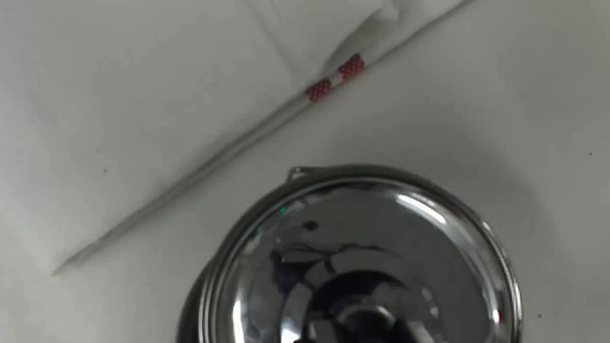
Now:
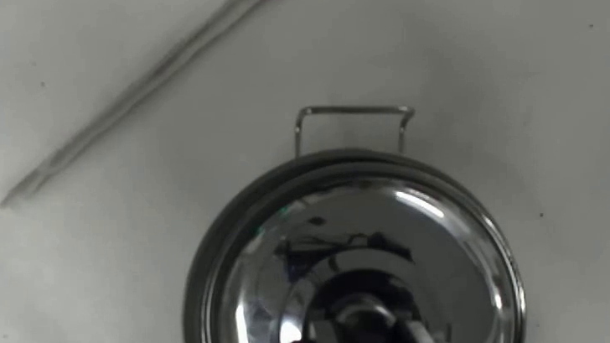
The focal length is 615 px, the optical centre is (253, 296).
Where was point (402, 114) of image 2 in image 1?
hidden
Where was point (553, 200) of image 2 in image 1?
[551, 303]
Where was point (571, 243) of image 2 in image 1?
[565, 342]
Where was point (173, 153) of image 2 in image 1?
[213, 235]
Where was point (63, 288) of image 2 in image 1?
out of view
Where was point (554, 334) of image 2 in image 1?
out of view
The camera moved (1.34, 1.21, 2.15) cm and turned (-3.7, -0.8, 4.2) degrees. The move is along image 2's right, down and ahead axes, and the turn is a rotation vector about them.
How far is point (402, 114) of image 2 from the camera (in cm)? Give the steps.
In image 1: hidden, so can't triangulate
Depth: about 20.7 cm
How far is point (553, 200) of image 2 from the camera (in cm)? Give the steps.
In image 1: (551, 303)
Lens distortion: small
Without the rotation = (551, 303) rotated by (3.7, 0.8, -4.2) degrees = (561, 241)
Disparity in y = 241 - 200 = 41 px
Pixels from centre = 241 - 296 = -55 px
Depth = (focal length * move down - pixels from centre * move ahead) / disparity = (615 * 1.21 - (-55) * 2.15) / 41 = (744.15 - (-118.25)) / 41 = 862.4 / 41 = 21.0 cm
